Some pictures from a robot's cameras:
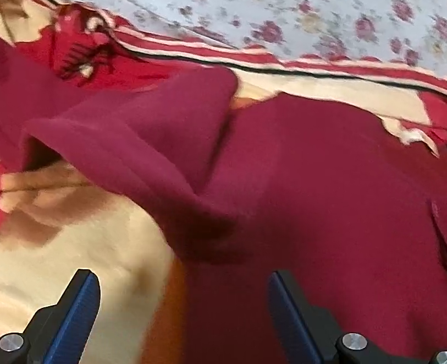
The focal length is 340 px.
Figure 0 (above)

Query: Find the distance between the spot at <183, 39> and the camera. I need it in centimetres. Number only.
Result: 36.2
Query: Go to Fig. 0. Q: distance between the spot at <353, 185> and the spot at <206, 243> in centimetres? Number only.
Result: 12.3
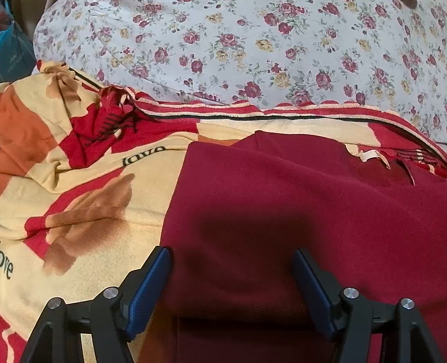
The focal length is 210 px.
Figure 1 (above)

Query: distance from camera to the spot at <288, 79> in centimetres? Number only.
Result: 27.8
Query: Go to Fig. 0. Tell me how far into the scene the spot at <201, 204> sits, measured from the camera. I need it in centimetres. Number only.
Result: 17.2
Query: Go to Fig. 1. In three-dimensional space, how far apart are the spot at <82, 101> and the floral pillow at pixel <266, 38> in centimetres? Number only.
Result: 30.9
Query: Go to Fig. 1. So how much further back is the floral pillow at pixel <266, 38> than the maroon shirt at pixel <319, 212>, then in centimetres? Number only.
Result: 13.3
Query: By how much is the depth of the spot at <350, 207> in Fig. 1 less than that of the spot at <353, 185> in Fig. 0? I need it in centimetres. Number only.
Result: 10.0
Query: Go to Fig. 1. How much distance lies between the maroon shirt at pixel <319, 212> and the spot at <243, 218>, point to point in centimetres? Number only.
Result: 5.5
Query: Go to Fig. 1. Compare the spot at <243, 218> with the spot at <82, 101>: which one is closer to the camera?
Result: spot at <243, 218>
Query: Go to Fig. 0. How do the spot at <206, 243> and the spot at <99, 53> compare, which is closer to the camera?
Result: spot at <206, 243>
